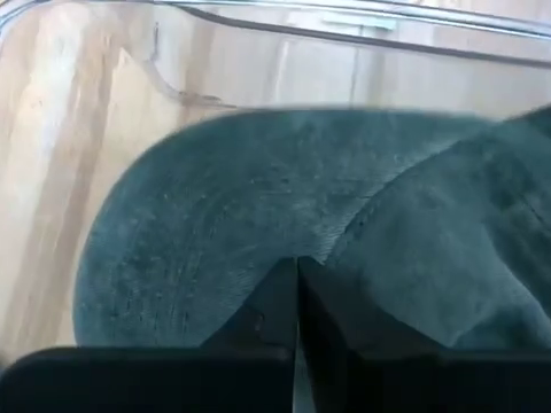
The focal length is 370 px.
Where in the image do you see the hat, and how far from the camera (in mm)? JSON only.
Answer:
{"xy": [198, 230], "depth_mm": 113}

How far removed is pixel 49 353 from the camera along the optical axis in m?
0.036

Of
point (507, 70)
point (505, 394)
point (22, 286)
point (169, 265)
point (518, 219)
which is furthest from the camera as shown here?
point (507, 70)

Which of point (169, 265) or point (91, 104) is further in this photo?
point (91, 104)

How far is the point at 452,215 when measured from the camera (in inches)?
5.08

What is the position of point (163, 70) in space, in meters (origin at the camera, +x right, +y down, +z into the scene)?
(-0.051, -0.061, 0.165)

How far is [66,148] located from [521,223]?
0.603ft

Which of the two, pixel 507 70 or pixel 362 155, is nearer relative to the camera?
pixel 362 155

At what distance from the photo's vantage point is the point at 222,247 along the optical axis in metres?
0.114

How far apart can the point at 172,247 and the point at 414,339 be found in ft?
0.245

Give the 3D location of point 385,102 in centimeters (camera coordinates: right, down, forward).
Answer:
(5.0, -4.8, 17.4)

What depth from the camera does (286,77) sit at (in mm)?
171

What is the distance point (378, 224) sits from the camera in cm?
12.4

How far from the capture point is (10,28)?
158mm

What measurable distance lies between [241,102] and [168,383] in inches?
5.83

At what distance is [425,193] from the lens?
0.127m

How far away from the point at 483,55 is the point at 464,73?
0.013 metres

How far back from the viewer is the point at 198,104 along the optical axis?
0.544ft
